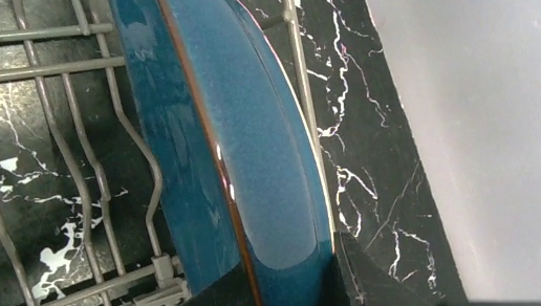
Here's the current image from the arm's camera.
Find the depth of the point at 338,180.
Roughly 292 mm from the viewpoint.
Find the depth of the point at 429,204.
Roughly 337 mm from the viewpoint.
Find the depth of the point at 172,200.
Roughly 213 mm from the viewpoint.
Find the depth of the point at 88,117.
Roughly 218 mm from the viewpoint.
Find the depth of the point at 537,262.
Roughly 307 mm from the viewpoint.
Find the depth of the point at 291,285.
Roughly 103 mm from the viewpoint.
